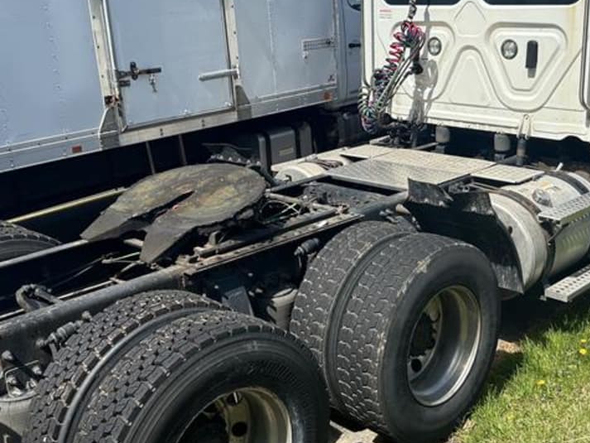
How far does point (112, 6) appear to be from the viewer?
5882 mm

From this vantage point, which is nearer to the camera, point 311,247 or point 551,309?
point 311,247

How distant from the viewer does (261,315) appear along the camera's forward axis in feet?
12.7

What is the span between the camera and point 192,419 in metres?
2.75

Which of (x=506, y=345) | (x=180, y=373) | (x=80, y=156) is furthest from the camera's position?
(x=80, y=156)

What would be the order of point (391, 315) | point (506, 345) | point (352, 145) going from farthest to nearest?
point (352, 145) → point (506, 345) → point (391, 315)

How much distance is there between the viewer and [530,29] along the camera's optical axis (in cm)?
498

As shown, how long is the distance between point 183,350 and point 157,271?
877 millimetres

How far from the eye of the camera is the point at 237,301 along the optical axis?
11.9 feet

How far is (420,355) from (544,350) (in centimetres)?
104

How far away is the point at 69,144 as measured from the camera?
5.83 m

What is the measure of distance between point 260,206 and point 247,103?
3359mm

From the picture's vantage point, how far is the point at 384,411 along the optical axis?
3464mm

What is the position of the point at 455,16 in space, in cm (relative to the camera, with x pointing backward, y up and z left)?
(-532, 141, -110)

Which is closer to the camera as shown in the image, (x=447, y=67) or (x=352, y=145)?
(x=447, y=67)

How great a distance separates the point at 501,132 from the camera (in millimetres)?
5305

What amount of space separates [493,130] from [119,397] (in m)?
3.52

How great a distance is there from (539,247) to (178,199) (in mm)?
2088

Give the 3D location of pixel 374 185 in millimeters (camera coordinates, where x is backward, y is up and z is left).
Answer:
(-4633, 216, -471)

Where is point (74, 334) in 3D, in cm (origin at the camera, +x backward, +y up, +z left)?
(-296, -42, 81)

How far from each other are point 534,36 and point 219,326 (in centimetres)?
319

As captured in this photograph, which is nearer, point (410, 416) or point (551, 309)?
point (410, 416)

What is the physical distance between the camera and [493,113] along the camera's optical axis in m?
5.31
